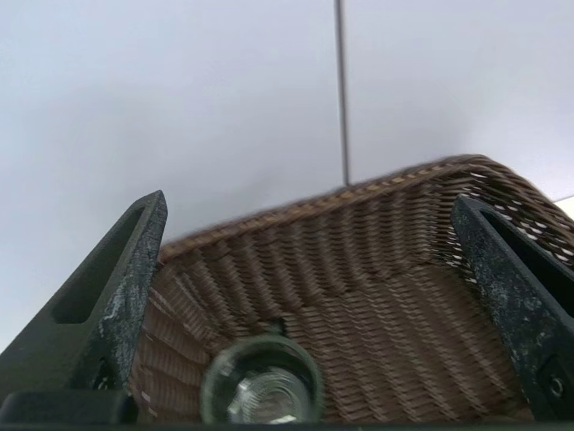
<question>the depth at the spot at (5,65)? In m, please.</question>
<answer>0.186 metres</answer>
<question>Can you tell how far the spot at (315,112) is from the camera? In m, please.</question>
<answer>0.253 metres</answer>
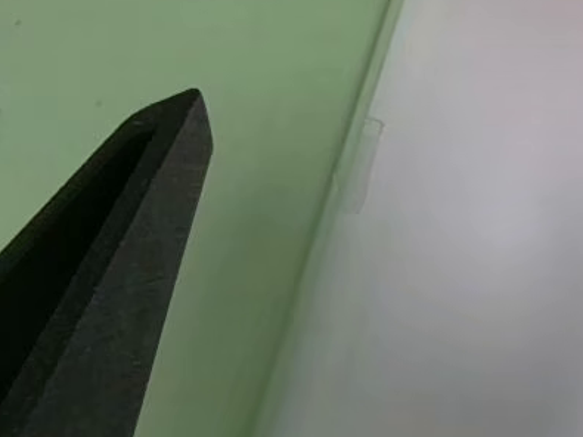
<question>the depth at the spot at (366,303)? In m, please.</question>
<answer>0.264 metres</answer>
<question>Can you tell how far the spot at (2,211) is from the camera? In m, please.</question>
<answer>0.291 metres</answer>
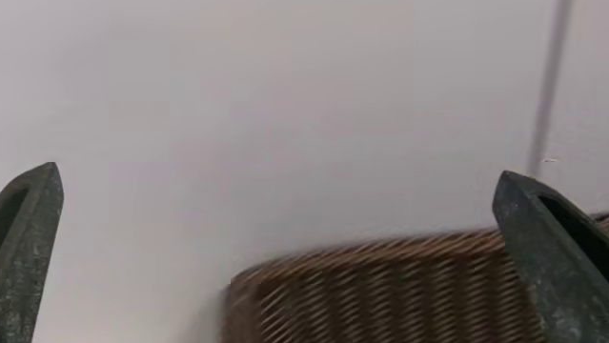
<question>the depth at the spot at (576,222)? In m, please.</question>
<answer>0.108 metres</answer>
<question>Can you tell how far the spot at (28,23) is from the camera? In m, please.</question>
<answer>0.282 metres</answer>
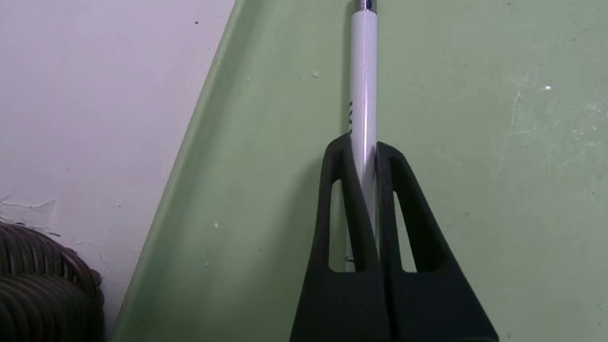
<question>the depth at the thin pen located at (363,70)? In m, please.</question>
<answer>0.128 metres</answer>
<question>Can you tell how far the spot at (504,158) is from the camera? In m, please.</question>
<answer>0.123 metres</answer>
